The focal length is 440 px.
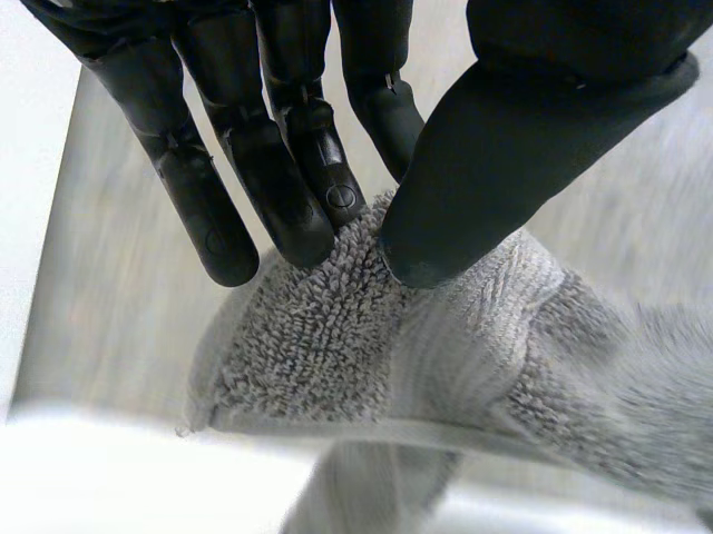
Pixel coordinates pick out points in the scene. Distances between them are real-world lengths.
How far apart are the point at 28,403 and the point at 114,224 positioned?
0.252 metres

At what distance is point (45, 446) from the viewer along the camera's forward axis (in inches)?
18.81

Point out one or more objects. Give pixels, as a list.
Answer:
- towel (369,345)

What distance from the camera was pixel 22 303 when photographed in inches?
20.41

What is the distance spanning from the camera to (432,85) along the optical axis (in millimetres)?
590

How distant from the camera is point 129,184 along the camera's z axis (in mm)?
552

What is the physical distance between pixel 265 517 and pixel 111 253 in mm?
374

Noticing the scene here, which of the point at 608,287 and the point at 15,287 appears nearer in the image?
the point at 15,287

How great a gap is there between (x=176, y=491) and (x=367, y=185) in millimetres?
423

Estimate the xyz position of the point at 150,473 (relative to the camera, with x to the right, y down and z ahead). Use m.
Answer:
(-0.228, 0.224, 0.478)

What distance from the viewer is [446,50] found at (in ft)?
1.912

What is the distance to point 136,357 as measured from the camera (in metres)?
0.580

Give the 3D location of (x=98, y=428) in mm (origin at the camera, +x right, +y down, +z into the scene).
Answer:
(-319, 195, 534)

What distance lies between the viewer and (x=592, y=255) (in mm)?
624

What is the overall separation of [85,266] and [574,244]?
0.663 m

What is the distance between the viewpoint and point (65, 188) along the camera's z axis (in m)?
0.545

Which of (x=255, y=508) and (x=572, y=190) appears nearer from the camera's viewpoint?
(x=255, y=508)
